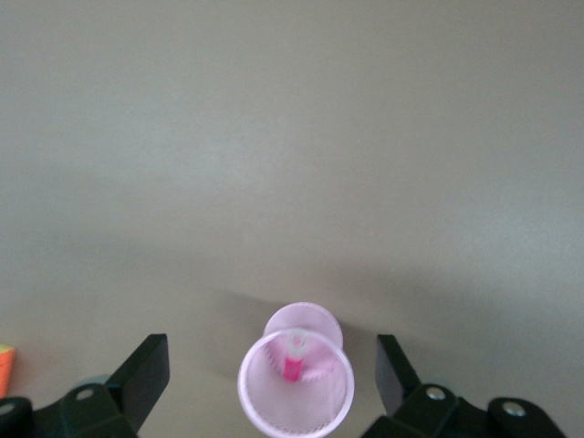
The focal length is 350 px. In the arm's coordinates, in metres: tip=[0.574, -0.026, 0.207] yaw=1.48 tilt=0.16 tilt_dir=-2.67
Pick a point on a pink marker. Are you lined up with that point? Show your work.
Pink marker: pixel (297, 337)
Going straight down, the gripper lands at: (303, 292)
Gap right in the picture ≈ 0.002 m
Gap up in the picture ≈ -0.019 m
Picture right, in the arm's axes = (cos(yaw), sin(yaw)) = (cos(1.48), sin(1.48)) = (0.091, 0.996)
Picture up, in the arm's axes = (-sin(yaw), cos(yaw)) = (-0.996, 0.091)
Move = gap right × picture right + gap up × picture up = 0.002 × (0.091, 0.996) + (-0.019) × (-0.996, 0.091) = (0.019, 0.000) m
Target = tip + move = (0.574, -0.026) + (0.019, 0.000) = (0.593, -0.026) m
Length of the move = √(0.019² + 0.000²) = 0.019 m
Lined up (within 0.02 m)? 0.019 < 0.02, so yes
